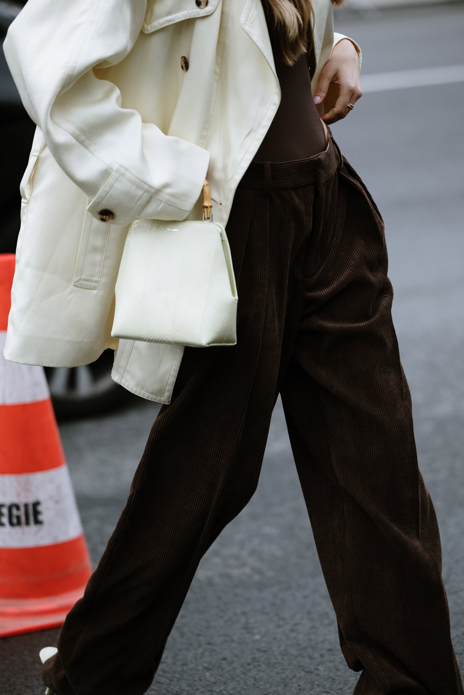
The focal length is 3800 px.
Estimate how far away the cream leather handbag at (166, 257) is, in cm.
622.4
